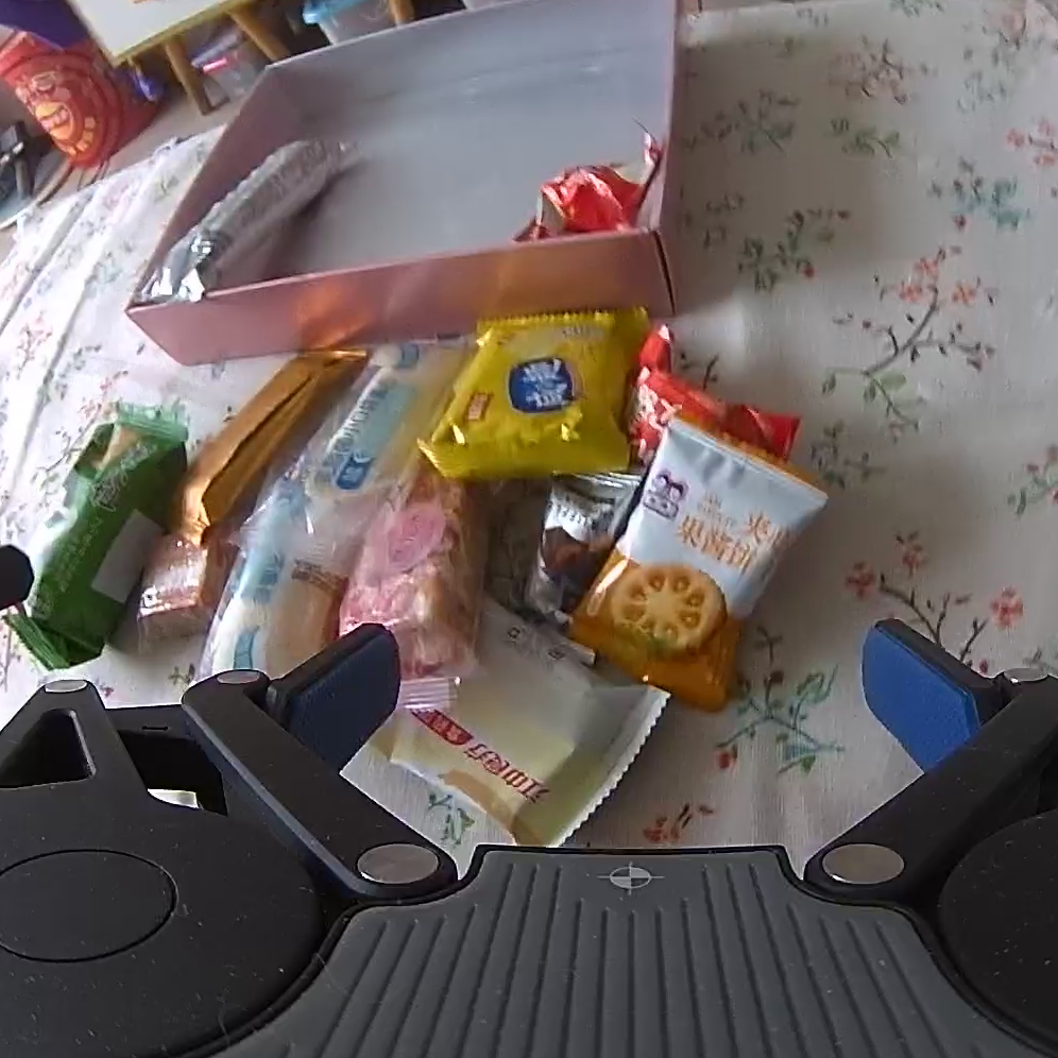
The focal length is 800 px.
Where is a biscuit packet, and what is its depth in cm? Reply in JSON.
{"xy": [711, 530], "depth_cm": 21.4}
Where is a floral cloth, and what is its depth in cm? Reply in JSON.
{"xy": [940, 246], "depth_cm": 28.2}
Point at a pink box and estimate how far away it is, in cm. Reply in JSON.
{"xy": [462, 113], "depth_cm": 39.7}
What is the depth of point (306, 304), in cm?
30.0
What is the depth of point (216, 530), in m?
0.26
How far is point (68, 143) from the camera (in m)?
1.23
